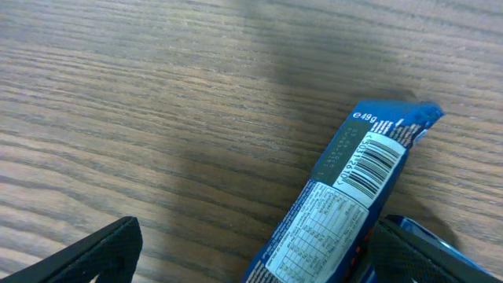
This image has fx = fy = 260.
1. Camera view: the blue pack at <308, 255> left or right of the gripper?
right
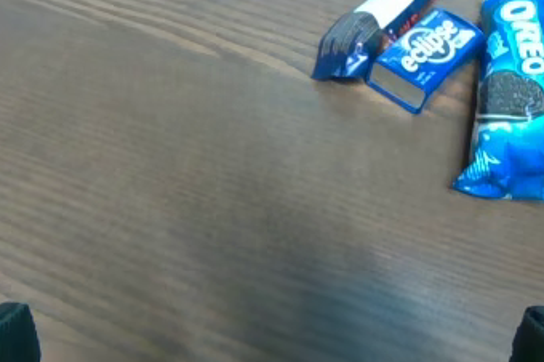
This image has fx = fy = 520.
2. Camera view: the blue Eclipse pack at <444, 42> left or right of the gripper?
right
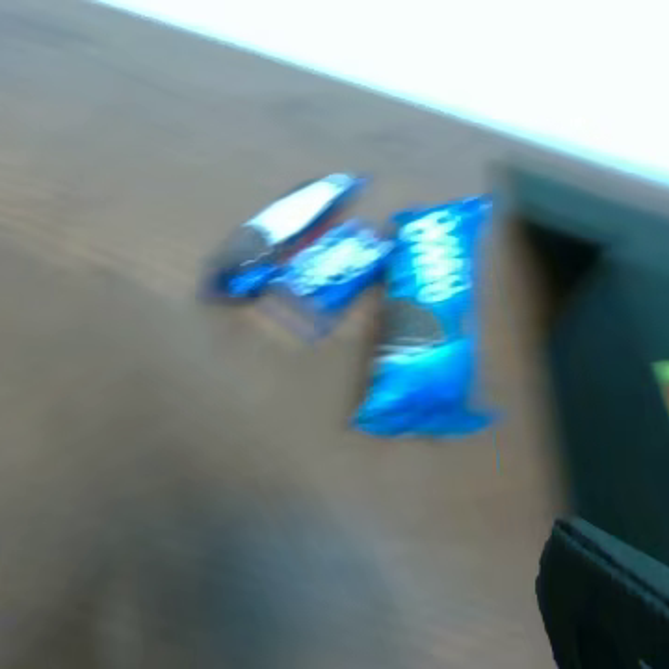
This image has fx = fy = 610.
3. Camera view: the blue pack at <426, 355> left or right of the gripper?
right
